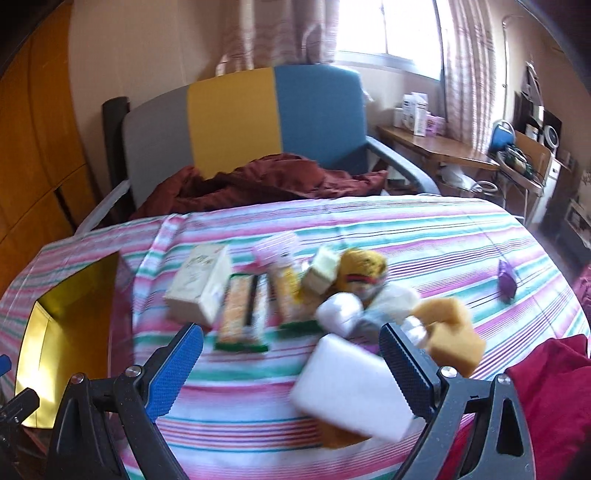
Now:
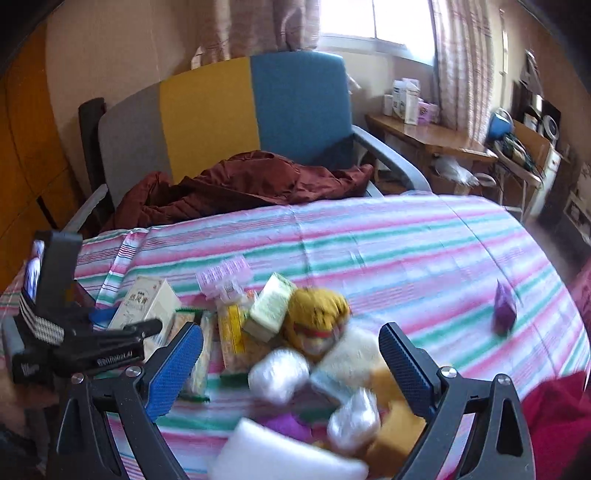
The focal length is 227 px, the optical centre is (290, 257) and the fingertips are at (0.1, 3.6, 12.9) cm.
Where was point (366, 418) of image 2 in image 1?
[417, 333]
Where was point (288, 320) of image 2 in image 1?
[340, 275]
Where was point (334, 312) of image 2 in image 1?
[378, 264]
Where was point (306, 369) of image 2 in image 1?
[361, 307]
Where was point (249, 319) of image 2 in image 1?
[309, 273]
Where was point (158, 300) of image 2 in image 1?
[221, 262]
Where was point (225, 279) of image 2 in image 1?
[281, 247]
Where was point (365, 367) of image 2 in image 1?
[406, 307]
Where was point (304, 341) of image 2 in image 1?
[355, 288]
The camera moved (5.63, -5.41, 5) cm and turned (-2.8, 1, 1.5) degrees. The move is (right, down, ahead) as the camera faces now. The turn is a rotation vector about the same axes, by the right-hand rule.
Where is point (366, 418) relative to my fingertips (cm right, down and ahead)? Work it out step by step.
In image 1: (417, 333)
Lens distortion: too large to triangulate
Estimated depth ~ 11.9 cm
Right of the camera ~ 5.2 cm
Down from the camera ~ 10.9 cm
From the fingertips = (right, down, depth) - fingertips = (5.2, 10.9, 11.9) - (0.1, 3.6, 12.9) = (5.1, 7.3, -1.0) cm
Would closing now pinch that exact spot? no
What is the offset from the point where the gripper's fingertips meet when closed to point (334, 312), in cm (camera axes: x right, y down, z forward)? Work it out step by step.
In image 1: (378, 264)
Lens distortion: small
With the camera's turn undone = (378, 264) rotated by (2.8, -1, -1.5) degrees = (373, 251)
Shift in y = 251 - 312 = -61 px
Pixels from centre = 251 - 257 = -6 px
Depth = (focal length * move down - pixels from centre * move ahead) / shift = (227 * (-5.41) - (-6) * 5) / (-61) = (-1228.07 - (-30)) / (-61) = -1198.07 / (-61) = 19.6 cm
Right of the camera ~ 3.9 cm
Down from the camera ~ 4.9 cm
From the fingertips = (right, down, depth) - fingertips = (3.9, 4.9, 19.6) - (0.1, 3.6, 12.9) = (3.8, 1.3, 6.7) cm
Would closing now pinch that exact spot? no
